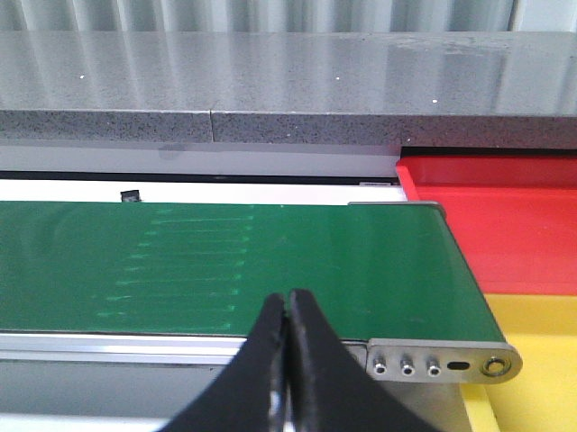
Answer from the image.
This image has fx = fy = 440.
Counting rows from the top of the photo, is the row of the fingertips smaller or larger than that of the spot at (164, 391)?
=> smaller
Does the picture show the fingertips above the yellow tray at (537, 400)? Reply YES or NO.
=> YES
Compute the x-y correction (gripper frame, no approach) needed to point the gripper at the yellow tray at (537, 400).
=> right: 0.155 m / down: 0.144 m
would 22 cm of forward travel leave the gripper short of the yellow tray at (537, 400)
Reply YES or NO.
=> NO
